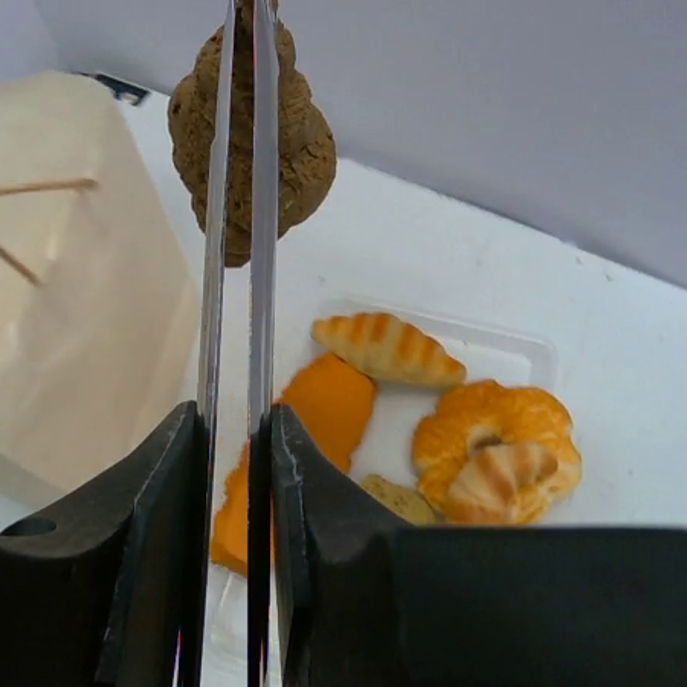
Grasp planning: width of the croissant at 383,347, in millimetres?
60 millimetres
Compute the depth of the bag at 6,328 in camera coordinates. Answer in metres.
0.352 metres
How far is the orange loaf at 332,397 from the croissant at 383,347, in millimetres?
68 millimetres
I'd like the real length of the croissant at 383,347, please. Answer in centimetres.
14.1 centimetres
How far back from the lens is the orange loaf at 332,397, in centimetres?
56.9 centimetres
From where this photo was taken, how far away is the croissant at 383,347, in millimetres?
566 millimetres
